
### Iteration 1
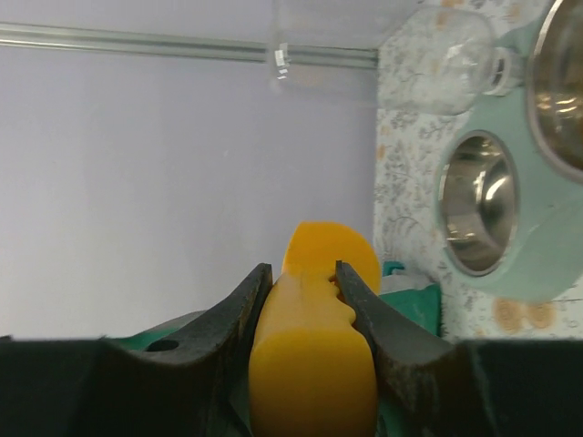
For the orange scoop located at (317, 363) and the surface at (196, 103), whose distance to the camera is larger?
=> the surface at (196, 103)
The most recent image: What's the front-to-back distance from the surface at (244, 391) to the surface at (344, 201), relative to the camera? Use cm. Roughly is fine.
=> about 73 cm

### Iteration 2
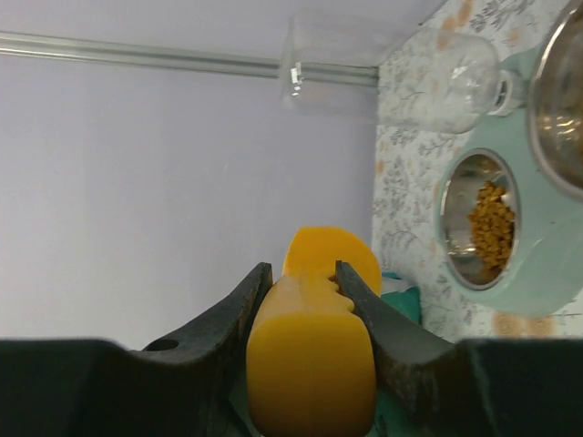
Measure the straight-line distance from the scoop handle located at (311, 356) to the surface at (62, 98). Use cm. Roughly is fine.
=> about 82 cm

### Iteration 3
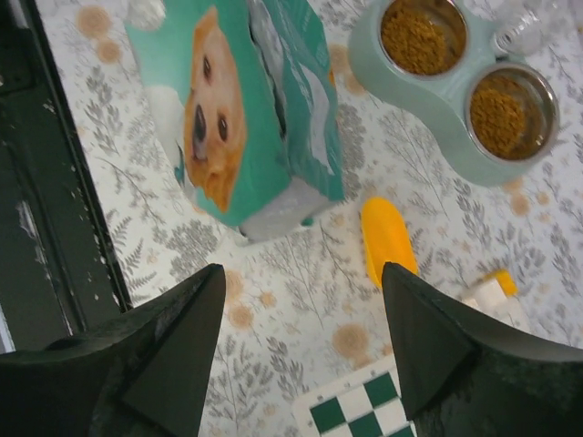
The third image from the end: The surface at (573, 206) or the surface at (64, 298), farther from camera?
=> the surface at (64, 298)
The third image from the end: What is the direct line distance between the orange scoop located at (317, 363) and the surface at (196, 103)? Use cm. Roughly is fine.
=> about 75 cm
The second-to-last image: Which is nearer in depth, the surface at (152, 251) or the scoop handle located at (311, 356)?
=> the scoop handle located at (311, 356)
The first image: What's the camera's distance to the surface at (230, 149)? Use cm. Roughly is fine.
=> about 77 cm
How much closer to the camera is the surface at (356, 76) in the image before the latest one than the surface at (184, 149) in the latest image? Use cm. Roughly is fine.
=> 5 cm
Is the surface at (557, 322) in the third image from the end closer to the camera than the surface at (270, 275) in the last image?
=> yes
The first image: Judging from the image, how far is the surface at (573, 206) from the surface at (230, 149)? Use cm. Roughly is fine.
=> about 63 cm
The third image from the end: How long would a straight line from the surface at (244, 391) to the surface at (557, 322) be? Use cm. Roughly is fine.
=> about 31 cm
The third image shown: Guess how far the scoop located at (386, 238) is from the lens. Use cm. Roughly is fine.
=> about 47 cm
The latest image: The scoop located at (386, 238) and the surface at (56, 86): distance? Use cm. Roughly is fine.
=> about 43 cm
